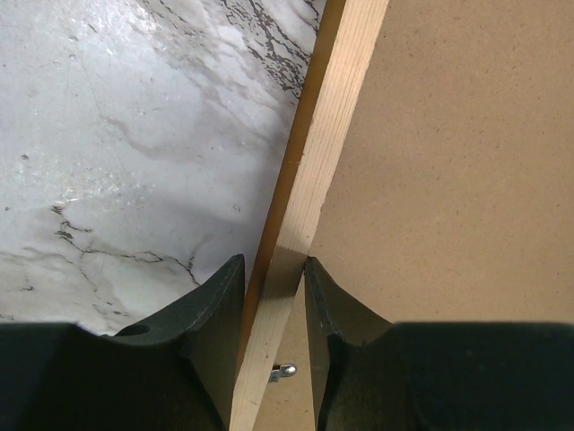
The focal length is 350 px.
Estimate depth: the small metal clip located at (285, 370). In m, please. 0.173 meters
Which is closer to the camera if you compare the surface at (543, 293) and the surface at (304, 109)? the surface at (304, 109)
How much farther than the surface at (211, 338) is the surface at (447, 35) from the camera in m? 0.048 meters
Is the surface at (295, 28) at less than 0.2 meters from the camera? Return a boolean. true
